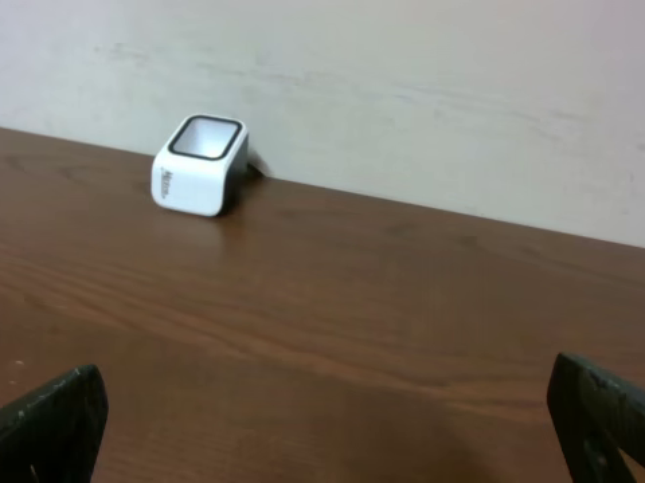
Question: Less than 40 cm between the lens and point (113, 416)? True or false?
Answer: true

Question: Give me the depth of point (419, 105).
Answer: 55.0 cm

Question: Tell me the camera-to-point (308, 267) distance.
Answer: 44.2 cm

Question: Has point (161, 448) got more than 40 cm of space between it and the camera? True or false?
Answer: false

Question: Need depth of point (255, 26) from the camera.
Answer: 54.5 cm

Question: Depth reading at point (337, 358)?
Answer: 33.5 cm

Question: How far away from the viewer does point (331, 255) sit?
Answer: 46.5 cm

